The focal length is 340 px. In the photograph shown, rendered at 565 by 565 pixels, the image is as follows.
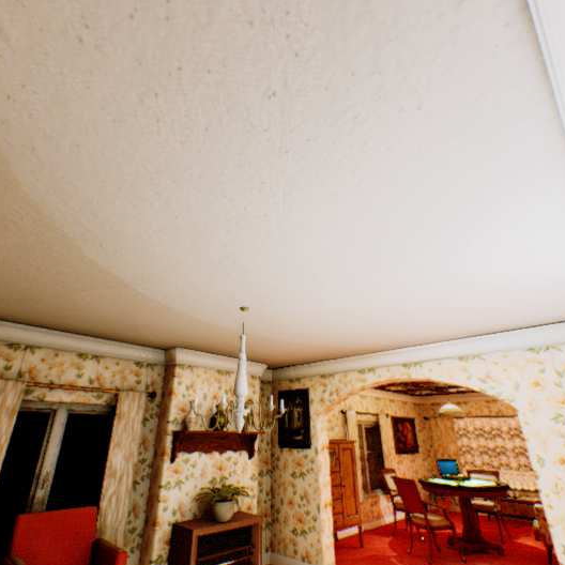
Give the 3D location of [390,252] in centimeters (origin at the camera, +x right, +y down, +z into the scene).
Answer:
(79, -23, 255)

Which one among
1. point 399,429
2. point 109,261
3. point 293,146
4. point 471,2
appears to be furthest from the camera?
point 399,429

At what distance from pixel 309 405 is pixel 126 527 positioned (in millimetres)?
3276

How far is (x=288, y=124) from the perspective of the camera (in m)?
1.48

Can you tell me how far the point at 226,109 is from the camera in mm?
1403

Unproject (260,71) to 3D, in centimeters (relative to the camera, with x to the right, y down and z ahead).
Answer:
(-8, -79, 125)

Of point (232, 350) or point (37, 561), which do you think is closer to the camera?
point (37, 561)

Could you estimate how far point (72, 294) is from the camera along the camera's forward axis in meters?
3.30

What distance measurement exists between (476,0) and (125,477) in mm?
5607

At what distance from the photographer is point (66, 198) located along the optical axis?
1924 mm

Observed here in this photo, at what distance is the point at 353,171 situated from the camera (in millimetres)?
1761

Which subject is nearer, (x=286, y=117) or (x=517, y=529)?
(x=286, y=117)

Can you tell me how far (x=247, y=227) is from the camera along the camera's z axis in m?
2.23

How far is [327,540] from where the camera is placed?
18.2ft

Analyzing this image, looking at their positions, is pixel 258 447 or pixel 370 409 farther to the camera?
pixel 370 409

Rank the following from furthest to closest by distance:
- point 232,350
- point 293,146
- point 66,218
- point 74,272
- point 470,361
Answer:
point 232,350 → point 470,361 → point 74,272 → point 66,218 → point 293,146

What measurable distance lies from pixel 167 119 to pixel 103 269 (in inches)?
69.6

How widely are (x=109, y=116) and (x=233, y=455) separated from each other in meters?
5.49

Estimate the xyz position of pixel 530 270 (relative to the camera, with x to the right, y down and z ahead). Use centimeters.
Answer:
(201, -11, 286)

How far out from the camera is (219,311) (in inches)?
149

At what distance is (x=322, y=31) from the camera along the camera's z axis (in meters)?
1.13

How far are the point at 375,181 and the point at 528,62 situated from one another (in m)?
0.75

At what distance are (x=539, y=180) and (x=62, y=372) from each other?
17.3 ft
